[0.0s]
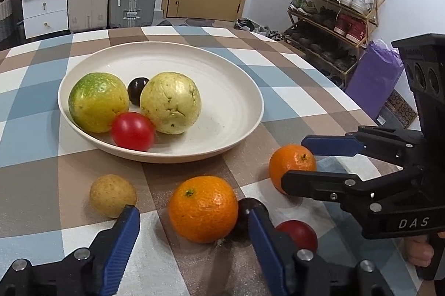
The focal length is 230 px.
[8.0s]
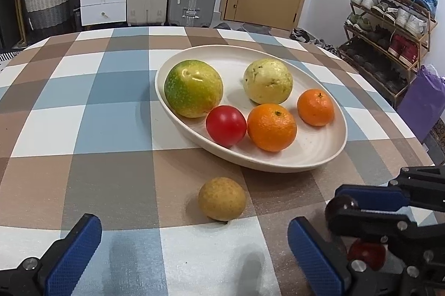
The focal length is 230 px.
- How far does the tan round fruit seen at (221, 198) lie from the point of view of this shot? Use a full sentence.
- The camera is separated from the tan round fruit seen at (221, 198) by 14.7 centimeters.
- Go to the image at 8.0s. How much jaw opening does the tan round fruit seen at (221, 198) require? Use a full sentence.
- The breadth of the tan round fruit seen at (221, 198) is about 3.4 centimeters.
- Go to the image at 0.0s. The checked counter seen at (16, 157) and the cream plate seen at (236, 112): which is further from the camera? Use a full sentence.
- Comparing the checked counter seen at (16, 157) with the cream plate seen at (236, 112), the object at greater depth is the cream plate.
